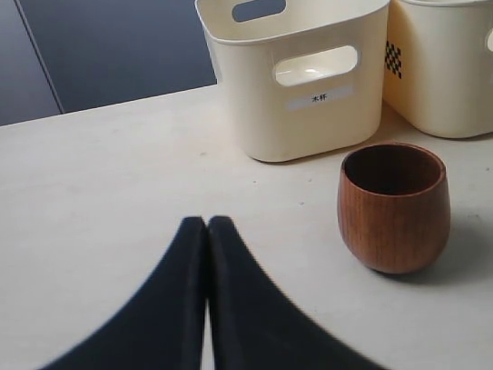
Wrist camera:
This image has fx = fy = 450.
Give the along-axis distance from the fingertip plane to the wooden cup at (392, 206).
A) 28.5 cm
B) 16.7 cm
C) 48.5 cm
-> B
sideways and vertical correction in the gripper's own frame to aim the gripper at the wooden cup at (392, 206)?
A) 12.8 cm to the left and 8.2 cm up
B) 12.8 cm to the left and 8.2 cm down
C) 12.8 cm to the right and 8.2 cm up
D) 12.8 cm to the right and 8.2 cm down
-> D
